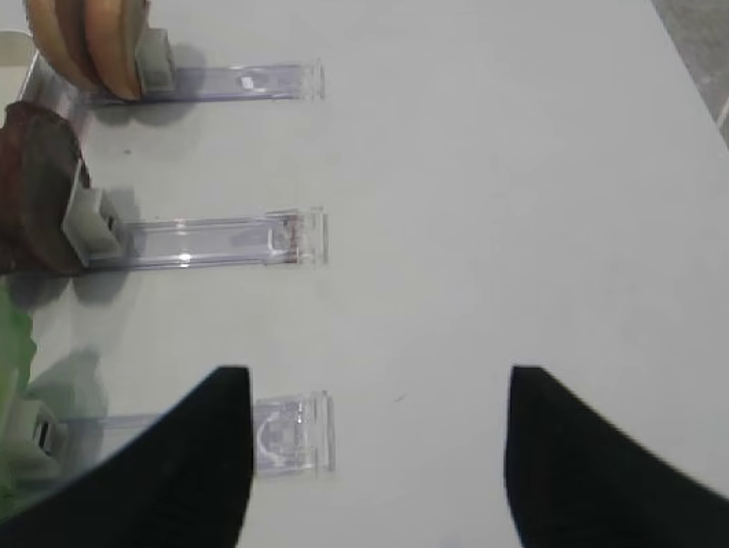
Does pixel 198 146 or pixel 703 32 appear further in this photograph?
pixel 703 32

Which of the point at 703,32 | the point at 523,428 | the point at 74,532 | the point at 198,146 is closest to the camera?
the point at 74,532

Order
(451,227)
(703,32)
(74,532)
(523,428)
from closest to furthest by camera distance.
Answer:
(74,532) → (523,428) → (451,227) → (703,32)

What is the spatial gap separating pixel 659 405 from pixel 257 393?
208mm

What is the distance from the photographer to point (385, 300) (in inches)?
15.20

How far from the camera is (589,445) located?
8.8cm

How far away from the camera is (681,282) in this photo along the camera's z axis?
1.271ft

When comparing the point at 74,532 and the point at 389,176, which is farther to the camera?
the point at 389,176

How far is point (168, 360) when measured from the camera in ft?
1.207

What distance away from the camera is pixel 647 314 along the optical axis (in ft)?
1.232

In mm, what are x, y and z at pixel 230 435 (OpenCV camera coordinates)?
(-21, 25, 105)

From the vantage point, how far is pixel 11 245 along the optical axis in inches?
13.82

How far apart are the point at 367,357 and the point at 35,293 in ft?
0.644

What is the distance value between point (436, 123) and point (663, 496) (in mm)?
414

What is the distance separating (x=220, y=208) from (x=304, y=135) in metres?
0.082

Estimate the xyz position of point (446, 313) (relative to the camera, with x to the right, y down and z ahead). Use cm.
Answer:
(4.7, 2.2, 38.0)

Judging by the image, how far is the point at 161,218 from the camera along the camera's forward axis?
423mm

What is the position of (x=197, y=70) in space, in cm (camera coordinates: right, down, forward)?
(-12.4, -15.1, 50.3)

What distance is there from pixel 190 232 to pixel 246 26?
8.11 inches

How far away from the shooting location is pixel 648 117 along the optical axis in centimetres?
46.7

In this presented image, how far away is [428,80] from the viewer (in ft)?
1.623

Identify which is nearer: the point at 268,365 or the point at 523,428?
the point at 523,428

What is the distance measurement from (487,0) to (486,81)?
0.102 meters
